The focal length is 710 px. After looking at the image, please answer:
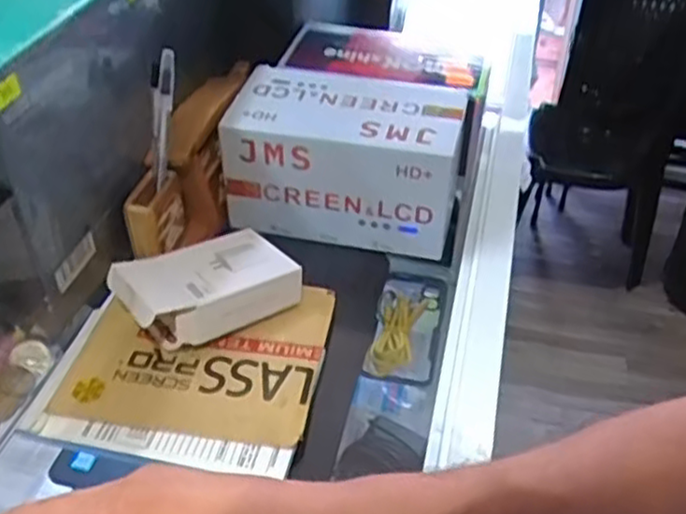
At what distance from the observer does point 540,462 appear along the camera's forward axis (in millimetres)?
314

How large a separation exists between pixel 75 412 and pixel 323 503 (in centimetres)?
23.5

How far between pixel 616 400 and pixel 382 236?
4.652 ft

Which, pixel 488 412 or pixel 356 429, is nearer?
pixel 488 412

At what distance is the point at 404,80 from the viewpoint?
57.5 centimetres

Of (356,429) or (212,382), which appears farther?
(356,429)

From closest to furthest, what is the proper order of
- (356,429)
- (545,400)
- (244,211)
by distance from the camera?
(244,211) → (356,429) → (545,400)

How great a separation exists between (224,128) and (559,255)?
1846 mm

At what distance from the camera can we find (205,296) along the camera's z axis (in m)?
0.450

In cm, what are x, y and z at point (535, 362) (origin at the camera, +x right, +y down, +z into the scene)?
(50.2, 27.3, 185.8)

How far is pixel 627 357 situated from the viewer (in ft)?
6.258

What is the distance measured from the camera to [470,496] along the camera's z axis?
273 mm

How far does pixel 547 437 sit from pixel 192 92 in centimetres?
135.9

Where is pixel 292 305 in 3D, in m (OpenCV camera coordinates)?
(-0.035, 0.033, 0.496)

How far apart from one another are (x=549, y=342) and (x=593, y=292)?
0.836ft

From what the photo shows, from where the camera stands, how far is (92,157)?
0.489 m

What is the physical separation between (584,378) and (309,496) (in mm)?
1719

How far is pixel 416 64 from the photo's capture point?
0.584 meters

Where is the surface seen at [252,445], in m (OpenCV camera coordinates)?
(-0.052, 0.109, 0.414)

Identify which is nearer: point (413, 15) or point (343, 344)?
point (343, 344)

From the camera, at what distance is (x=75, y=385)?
1.445ft

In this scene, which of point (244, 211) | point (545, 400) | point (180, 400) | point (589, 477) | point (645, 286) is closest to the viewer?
point (589, 477)

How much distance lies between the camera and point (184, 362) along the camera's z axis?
46.1cm
